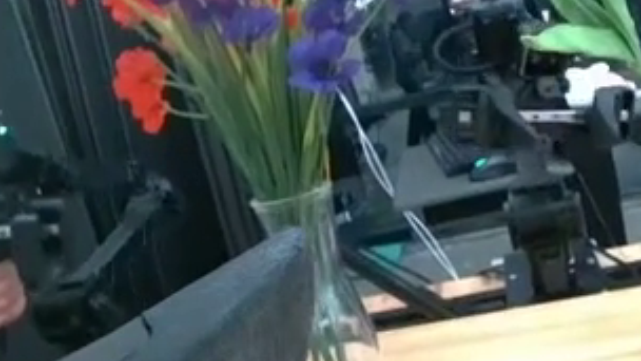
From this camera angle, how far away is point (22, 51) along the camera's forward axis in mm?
2713

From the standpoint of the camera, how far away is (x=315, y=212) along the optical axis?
38.8cm

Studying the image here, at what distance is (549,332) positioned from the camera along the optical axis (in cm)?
45.2

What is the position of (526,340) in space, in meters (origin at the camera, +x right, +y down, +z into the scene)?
(0.140, 0.109, 0.453)

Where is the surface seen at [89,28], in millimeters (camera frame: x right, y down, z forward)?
(-916, -623, 2956)

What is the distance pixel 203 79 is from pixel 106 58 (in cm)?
276.7

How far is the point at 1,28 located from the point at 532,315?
260.6 cm

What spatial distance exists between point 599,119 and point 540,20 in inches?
5.01

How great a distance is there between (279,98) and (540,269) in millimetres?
555

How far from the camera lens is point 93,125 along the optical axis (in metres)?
2.91

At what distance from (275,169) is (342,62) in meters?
0.08

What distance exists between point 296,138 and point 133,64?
0.503 feet

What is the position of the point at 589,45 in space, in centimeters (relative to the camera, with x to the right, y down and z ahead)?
(13.4, -6.7, 32.1)

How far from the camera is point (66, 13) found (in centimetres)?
289.3

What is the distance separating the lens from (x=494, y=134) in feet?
2.01

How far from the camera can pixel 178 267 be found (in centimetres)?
316.9

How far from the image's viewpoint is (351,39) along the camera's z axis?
331 mm

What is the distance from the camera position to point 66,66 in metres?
2.86
